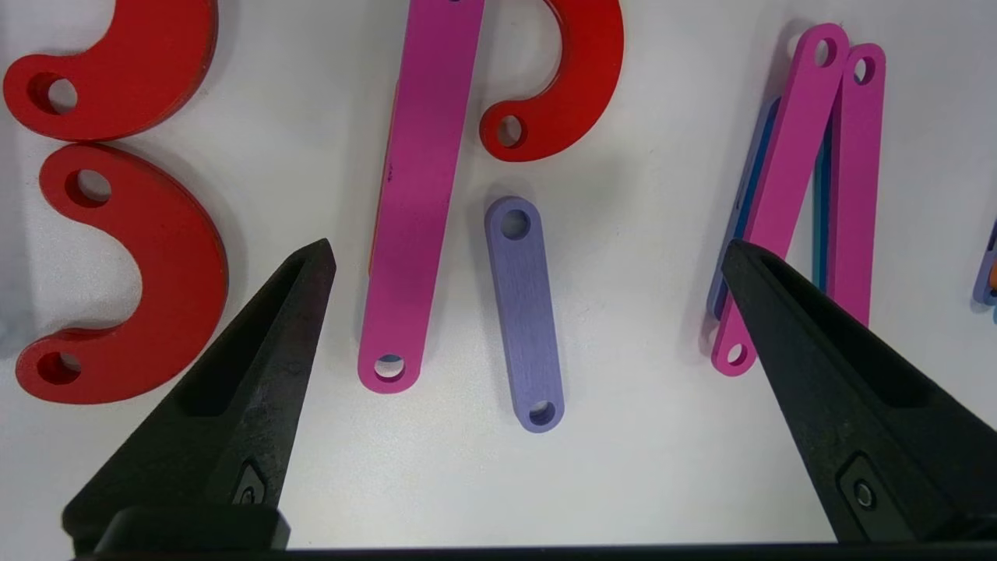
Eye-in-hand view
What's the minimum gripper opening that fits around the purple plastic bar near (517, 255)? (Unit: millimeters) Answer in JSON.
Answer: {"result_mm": 18}
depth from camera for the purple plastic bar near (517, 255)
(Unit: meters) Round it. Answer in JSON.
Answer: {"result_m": 0.16}
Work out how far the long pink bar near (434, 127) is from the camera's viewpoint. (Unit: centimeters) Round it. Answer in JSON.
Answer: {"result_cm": 14}
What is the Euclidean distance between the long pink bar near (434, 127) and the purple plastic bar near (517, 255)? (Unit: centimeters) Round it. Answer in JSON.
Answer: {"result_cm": 5}
